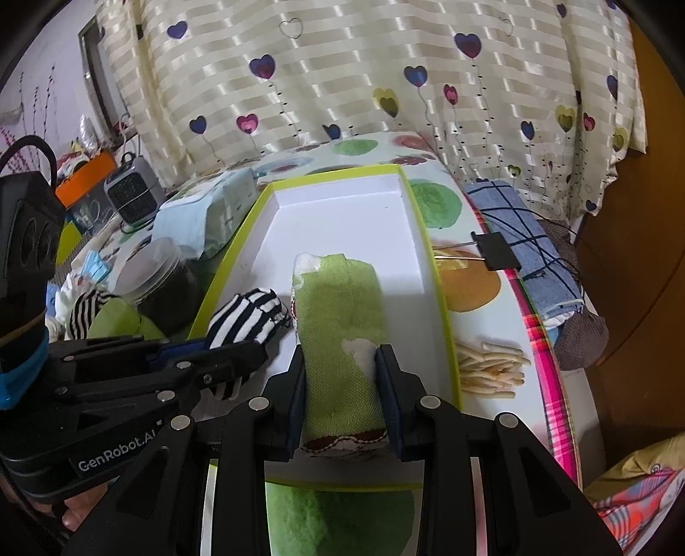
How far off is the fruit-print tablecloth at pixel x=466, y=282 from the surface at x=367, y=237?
3.7 inches

